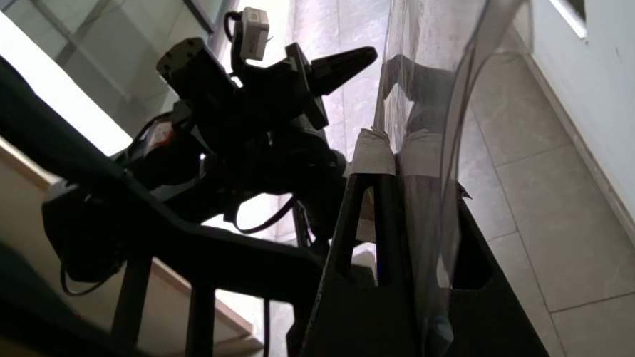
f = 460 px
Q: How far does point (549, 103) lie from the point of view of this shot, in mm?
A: approximately 1713 mm
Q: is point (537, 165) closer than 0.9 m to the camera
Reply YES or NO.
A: NO
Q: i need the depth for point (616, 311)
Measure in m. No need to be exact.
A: approximately 1.19 m
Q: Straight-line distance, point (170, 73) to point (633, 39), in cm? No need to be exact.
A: approximately 83 cm
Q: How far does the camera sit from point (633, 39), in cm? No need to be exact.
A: approximately 81 cm
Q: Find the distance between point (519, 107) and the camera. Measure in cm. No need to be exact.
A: approximately 179 cm
